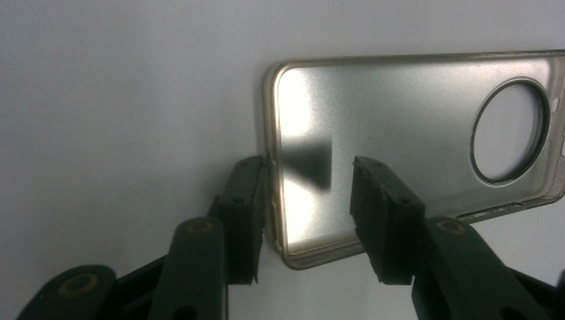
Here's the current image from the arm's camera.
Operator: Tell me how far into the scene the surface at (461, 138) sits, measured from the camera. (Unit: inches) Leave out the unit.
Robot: 5.5
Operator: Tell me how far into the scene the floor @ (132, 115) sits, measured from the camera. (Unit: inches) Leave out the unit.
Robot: 3.5
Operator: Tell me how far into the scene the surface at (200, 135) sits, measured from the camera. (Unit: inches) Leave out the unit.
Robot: 3.8
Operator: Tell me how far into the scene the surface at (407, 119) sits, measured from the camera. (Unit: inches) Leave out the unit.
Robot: 5.0
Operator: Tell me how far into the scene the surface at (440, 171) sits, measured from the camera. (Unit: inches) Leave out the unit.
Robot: 5.5
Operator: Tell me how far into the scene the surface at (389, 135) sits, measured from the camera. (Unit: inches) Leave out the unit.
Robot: 4.9
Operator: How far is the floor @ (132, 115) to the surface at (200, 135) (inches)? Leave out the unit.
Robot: 0.8
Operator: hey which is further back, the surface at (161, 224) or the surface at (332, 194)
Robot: surface at (332, 194)
